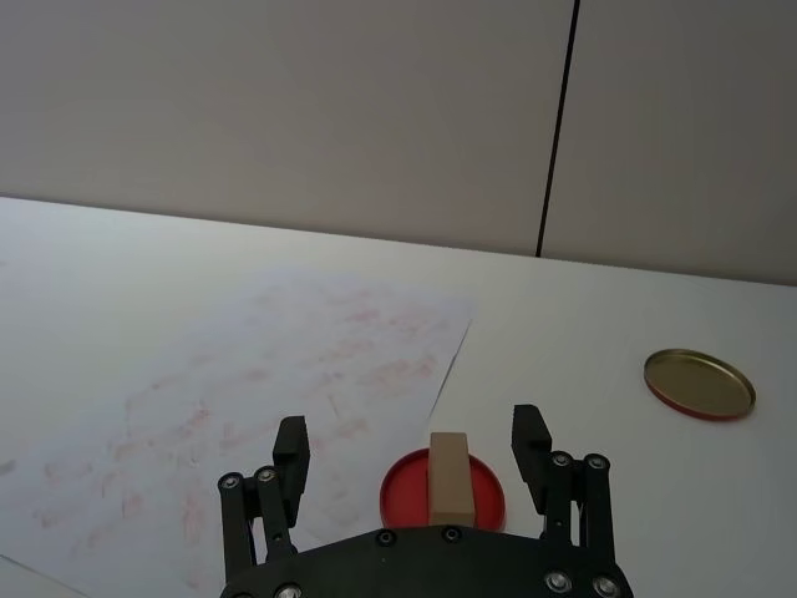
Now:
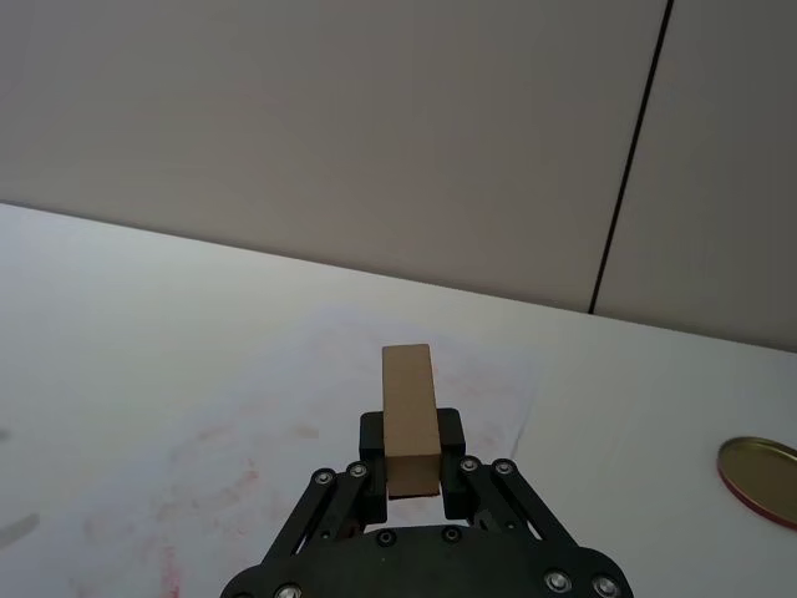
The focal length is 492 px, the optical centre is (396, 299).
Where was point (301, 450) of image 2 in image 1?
[253, 389]
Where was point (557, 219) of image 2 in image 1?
[494, 166]
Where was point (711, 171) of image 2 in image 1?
[631, 108]
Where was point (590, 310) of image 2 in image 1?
[537, 253]
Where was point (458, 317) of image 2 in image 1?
[406, 266]
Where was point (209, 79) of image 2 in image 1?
[146, 47]
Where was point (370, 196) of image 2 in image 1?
[315, 156]
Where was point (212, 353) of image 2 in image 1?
[166, 312]
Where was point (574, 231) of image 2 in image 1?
[511, 176]
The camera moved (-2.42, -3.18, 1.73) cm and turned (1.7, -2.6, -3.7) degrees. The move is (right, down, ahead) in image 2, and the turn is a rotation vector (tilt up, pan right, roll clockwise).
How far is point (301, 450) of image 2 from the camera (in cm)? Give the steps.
In image 1: (253, 389)
Lens distortion: small
With the camera's turn undone = (253, 389) rotated by (-1.7, 2.6, 3.7) degrees = (270, 394)
Disparity in y = 394 - 450 = -56 px
Pixels from centre = 394 - 299 = 95 px
Depth = (focal length * move down - pixels from centre * move ahead) / disparity = (492 * (-3.18) - 95 * 1.73) / (-56) = (-1564.56 - 164.35) / (-56) = -1728.91 / (-56) = 30.9 cm
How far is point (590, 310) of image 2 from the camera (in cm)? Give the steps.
In image 1: (537, 253)
Lens distortion: small
With the camera's turn undone = (537, 253) rotated by (-1.7, 2.6, 3.7) degrees = (563, 277)
Disparity in y = 277 - 310 = -33 px
Pixels from centre = 277 - 299 = -22 px
Depth = (focal length * move down - pixels from centre * move ahead) / disparity = (492 * (-3.18) - (-22) * 1.73) / (-33) = (-1564.56 - (-38.06)) / (-33) = -1526.5 / (-33) = 46.3 cm
